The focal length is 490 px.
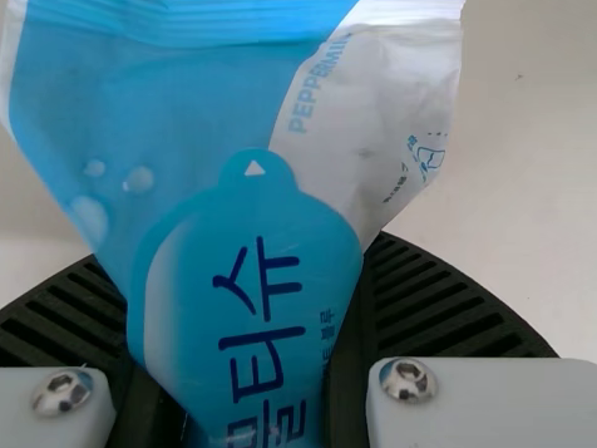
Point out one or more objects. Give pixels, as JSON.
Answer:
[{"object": "pack", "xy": [198, 128]}]

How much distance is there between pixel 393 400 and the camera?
66 mm

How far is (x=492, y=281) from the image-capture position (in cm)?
17.5

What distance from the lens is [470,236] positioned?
0.169 m

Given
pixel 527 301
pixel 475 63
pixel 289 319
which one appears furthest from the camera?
pixel 527 301

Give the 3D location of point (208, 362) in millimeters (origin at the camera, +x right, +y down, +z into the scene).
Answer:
(-14, 22, 79)

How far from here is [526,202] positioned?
171 mm

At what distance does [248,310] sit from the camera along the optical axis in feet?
0.261

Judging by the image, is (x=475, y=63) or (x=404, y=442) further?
(x=475, y=63)

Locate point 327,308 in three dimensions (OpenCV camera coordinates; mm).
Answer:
(5, 14, 84)

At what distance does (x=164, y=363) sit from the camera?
0.254ft

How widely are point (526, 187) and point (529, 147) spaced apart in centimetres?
1.4

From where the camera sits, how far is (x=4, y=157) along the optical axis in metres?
0.126

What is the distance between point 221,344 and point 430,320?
3.7 centimetres

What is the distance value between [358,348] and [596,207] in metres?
0.141

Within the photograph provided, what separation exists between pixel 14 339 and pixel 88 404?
0.026 meters

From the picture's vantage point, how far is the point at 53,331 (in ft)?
0.274

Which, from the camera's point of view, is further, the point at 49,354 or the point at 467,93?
the point at 467,93
